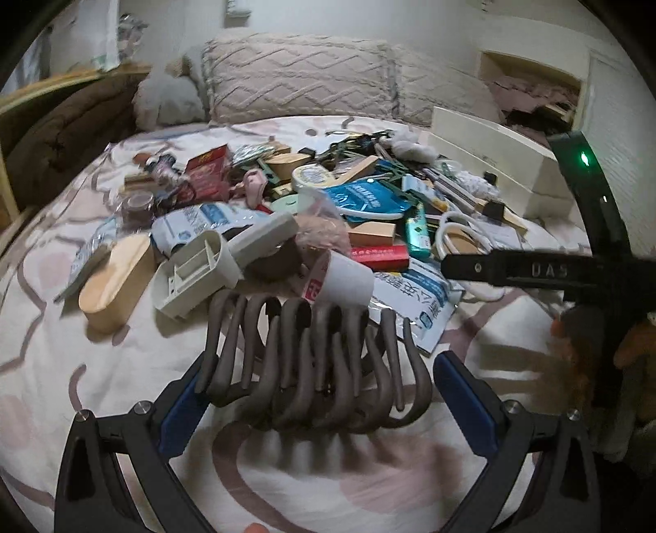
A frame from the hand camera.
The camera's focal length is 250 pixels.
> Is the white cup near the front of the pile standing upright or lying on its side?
Lying on its side
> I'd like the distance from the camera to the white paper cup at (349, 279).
13.0cm.
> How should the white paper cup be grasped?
It should be gripped gently around its sides so that the thin wall is not crushed.
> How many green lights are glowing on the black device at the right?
One
